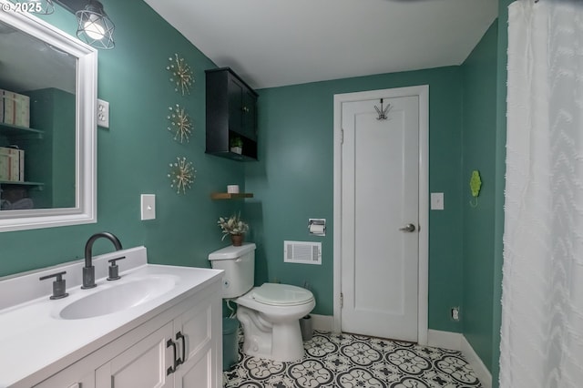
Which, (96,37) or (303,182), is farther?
(303,182)

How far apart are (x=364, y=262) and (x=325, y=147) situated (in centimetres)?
108

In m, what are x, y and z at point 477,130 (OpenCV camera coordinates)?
(1.26, -0.43, 1.74)

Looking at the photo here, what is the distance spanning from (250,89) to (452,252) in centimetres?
216

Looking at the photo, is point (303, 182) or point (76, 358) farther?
point (303, 182)

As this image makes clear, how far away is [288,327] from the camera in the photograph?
186 cm

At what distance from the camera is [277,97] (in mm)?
2453

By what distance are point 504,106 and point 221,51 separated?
173 cm

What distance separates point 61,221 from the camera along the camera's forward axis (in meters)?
1.00

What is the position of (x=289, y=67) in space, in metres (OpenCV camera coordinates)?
(-0.02, -1.03, 2.10)

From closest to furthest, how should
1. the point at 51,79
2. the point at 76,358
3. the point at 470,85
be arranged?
the point at 76,358 < the point at 51,79 < the point at 470,85

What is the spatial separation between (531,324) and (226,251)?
1714 millimetres

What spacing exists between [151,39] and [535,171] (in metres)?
1.83

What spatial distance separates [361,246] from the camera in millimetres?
2242

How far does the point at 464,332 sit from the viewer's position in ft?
6.50

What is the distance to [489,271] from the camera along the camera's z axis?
1.55 meters

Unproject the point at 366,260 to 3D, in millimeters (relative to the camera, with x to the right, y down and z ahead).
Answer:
(650, 571, 2230)

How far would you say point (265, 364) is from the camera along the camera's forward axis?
1827 millimetres

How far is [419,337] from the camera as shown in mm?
2090

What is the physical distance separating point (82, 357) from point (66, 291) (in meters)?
0.50

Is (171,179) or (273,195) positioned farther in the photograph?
(273,195)

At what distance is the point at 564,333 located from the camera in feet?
2.21

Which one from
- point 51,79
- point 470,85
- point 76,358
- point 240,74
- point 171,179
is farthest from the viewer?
point 240,74
